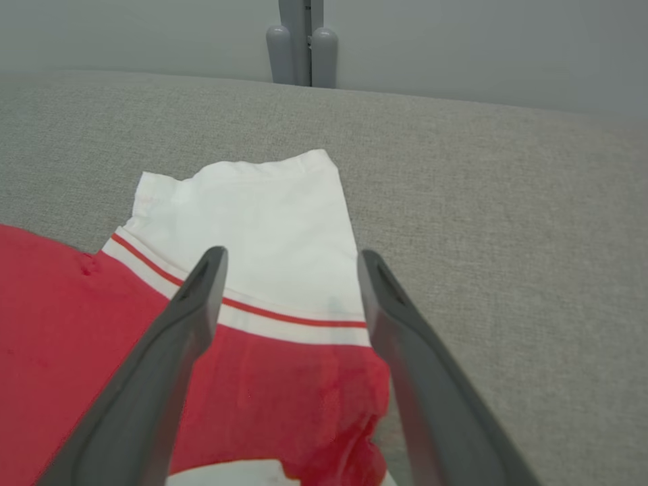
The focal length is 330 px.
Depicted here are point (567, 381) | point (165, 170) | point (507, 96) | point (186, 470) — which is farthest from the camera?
point (507, 96)

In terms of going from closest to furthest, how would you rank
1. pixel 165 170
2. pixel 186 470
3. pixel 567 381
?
pixel 186 470 → pixel 567 381 → pixel 165 170

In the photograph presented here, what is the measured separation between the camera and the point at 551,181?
0.219 m

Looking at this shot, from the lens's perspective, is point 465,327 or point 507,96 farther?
point 507,96

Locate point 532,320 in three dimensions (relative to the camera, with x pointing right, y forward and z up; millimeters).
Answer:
(107, 178, -40)

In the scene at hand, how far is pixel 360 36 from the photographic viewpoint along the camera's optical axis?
0.471 metres

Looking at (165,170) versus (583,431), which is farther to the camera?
(165,170)

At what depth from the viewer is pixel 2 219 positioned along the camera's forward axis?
7.74 inches

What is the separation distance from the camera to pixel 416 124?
0.243 metres

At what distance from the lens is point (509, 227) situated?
20.2 cm

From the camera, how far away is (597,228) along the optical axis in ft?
0.669

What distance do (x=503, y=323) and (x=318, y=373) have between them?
99mm

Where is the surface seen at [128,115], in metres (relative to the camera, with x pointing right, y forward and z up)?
(-0.153, 0.244, 0.101)

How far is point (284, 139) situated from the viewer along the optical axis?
23.1 cm

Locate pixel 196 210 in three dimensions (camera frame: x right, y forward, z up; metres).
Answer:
(-0.077, 0.193, 0.020)

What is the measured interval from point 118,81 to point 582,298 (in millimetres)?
376

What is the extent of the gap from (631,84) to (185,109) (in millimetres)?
568

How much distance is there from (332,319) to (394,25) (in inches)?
17.45

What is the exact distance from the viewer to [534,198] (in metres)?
0.213

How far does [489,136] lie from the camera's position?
239 mm

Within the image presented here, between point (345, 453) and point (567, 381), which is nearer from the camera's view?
point (345, 453)

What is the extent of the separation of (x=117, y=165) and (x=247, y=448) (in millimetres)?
196

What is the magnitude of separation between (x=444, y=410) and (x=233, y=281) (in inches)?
5.30
